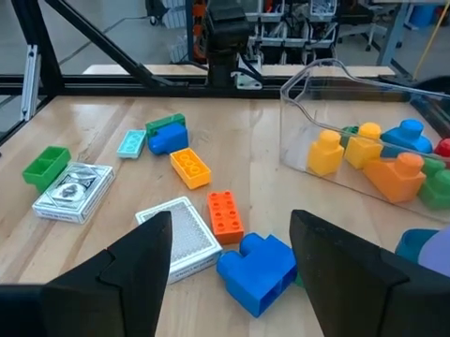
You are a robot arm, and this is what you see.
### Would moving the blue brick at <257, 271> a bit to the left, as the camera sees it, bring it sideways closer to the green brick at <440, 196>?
no

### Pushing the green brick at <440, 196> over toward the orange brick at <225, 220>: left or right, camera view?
left

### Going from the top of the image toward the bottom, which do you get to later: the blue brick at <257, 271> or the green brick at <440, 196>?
the blue brick

